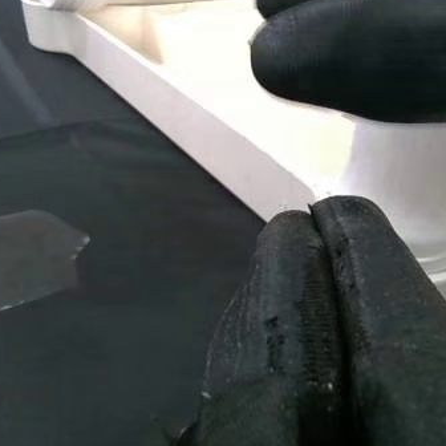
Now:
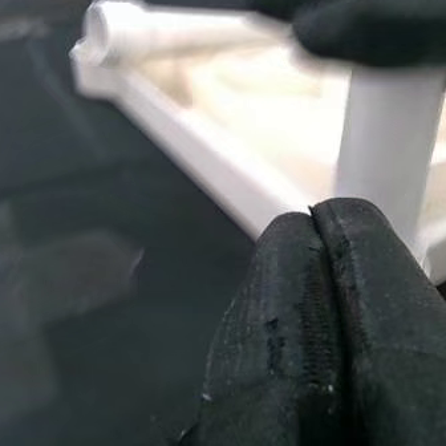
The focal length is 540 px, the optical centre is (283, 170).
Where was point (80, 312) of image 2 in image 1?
[3, 314]
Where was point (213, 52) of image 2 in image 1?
[185, 3]
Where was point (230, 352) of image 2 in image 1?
on the gripper
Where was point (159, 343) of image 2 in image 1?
[116, 355]
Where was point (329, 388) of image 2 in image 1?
on the gripper
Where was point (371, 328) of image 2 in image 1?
on the gripper
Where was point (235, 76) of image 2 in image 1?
[212, 30]
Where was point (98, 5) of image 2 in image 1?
out of view
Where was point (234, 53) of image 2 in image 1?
[210, 5]
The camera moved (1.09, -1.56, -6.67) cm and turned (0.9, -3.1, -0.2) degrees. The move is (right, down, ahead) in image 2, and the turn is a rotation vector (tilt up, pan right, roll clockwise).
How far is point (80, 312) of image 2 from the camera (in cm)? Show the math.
Match in image 1: (3, 314)
Lens distortion: small
Without the rotation = (3, 314) rotated by (-0.9, 3.1, 0.2) degrees = (38, 318)
Disparity in x = 38 - 80 = -42 px
Pixels from centre = 38 - 283 = -245 px
Depth = (focal length * move right - pixels from centre * move ahead) / disparity = (540 * 1.09 - (-245) * (-6.67)) / (-42) = (588.6 - 1634.15) / (-42) = -1045.55 / (-42) = 24.9 cm
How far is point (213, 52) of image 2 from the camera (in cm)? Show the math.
Match in image 1: (185, 3)
Lens distortion: small
Without the rotation = (185, 3) rotated by (-0.9, 3.1, 0.2) degrees = (216, 13)
Disparity in y = 13 - 52 = -39 px
Pixels from centre = 13 - 170 = -157 px
Depth = (focal length * move down - pixels from centre * move ahead) / disparity = (540 * (-1.56) - (-157) * (-6.67)) / (-39) = (-842.4 - 1047.19) / (-39) = -1889.59 / (-39) = 48.5 cm
